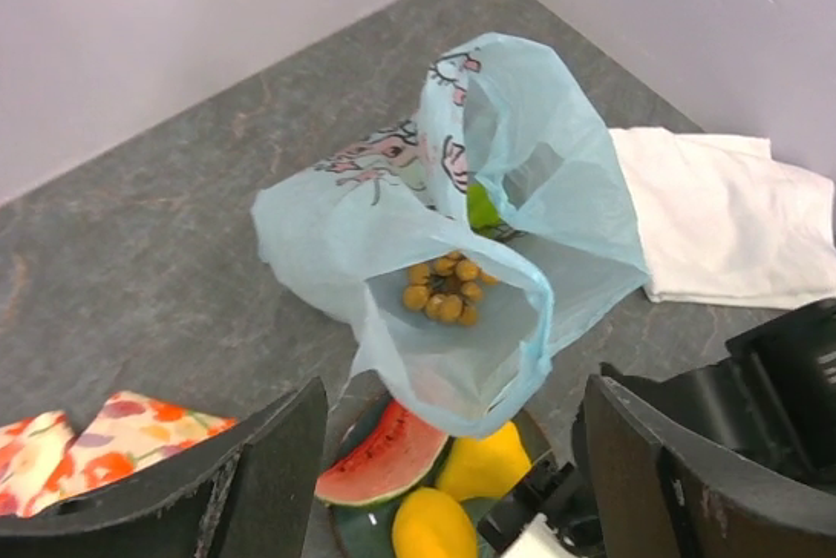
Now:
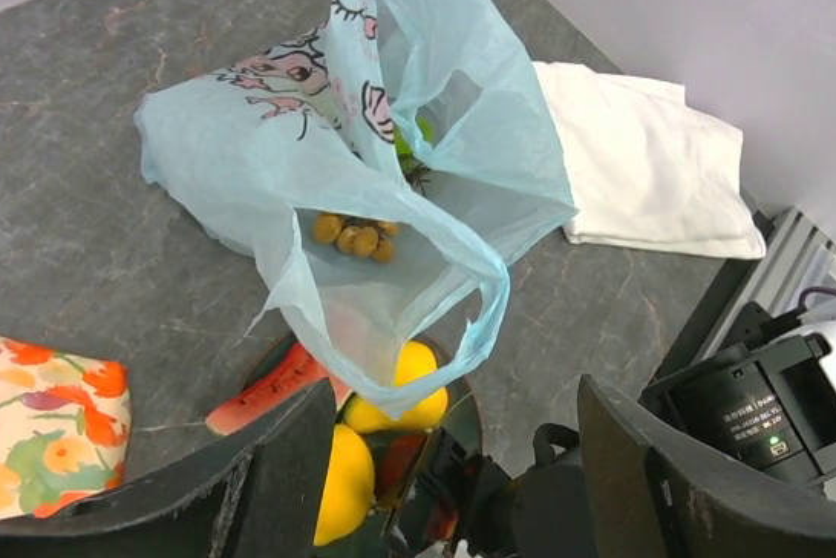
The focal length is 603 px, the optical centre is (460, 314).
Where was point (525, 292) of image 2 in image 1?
[607, 351]
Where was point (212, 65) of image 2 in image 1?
[319, 154]
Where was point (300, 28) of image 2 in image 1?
[394, 116]
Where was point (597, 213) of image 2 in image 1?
[679, 272]
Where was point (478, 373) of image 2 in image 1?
[559, 431]
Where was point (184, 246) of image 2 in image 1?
[293, 315]
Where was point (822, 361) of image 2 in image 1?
moved
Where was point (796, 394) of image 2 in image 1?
moved
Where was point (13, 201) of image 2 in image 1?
[158, 282]
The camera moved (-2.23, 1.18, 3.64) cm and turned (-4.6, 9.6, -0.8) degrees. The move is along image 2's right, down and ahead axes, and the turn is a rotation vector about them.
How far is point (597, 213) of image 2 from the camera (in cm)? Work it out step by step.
In image 1: (679, 272)
Lens distortion: small
Without the rotation = (679, 272) rotated by (4.6, -9.6, 0.8) degrees = (572, 228)
Shift in x = 572 - 597 = -25 px
Pixels from centre = 572 - 460 = 112 px
Depth = (focal length × move right - pixels from centre × move ahead) / shift = (603 × (-2.23) - 112 × 3.64) / (-25) = (-1344.69 - 407.68) / (-25) = -1752.37 / (-25) = 70.1 cm
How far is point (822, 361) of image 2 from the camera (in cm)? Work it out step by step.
In image 1: it moved, so can't triangulate
Estimated depth ≈ 27.3 cm
